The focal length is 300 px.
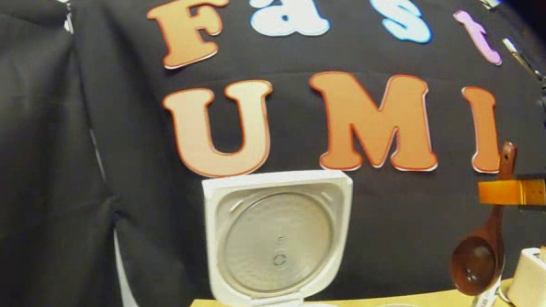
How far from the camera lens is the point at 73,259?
635mm

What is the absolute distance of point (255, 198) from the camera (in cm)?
42.3

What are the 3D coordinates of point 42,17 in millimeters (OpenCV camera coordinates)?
(-741, -670, 757)

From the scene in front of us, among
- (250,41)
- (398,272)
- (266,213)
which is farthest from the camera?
(250,41)

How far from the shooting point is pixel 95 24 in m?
0.939

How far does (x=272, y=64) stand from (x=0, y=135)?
76.4 centimetres

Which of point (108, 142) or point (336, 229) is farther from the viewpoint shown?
point (108, 142)

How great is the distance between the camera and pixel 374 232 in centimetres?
75.7

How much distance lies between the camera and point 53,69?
0.756 metres

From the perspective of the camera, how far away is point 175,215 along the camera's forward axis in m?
0.937

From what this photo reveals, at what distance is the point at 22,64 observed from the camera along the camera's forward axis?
609 mm

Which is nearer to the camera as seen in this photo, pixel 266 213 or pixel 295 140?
pixel 266 213

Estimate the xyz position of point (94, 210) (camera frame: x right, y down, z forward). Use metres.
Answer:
(-0.571, 0.193, 0.800)

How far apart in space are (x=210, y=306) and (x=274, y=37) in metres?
0.926

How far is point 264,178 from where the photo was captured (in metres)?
0.426

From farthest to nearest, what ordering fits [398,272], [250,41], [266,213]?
[250,41] → [398,272] → [266,213]

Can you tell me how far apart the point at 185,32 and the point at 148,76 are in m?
0.223

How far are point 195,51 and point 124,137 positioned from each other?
1.366 ft

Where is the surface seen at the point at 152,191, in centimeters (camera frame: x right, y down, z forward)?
(-40.9, 14.2, 93.0)

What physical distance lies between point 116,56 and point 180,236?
2.601 feet

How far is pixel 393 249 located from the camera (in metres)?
0.752

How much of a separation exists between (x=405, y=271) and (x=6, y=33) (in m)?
1.419

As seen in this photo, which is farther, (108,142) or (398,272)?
(108,142)
